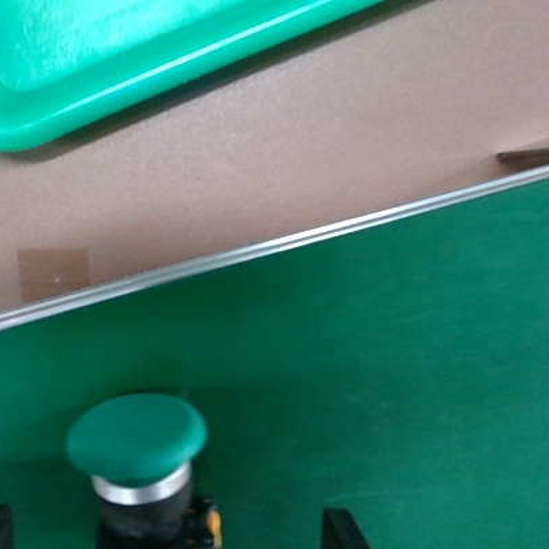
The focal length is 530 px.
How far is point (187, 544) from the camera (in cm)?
14.6
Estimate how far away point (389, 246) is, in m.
0.152
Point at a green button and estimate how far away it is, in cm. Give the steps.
Pixel: (131, 440)
Endpoints: (67, 439), (205, 439)
Size in pixels = 205 - 67 = 138 px
Real size ≈ 3.9 cm
Depth = focal length × real size / size in pixels = 530 × 3.9 / 138 = 15.0 cm
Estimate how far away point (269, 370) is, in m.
0.162
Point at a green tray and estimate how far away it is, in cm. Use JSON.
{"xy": [14, 74], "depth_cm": 19.7}
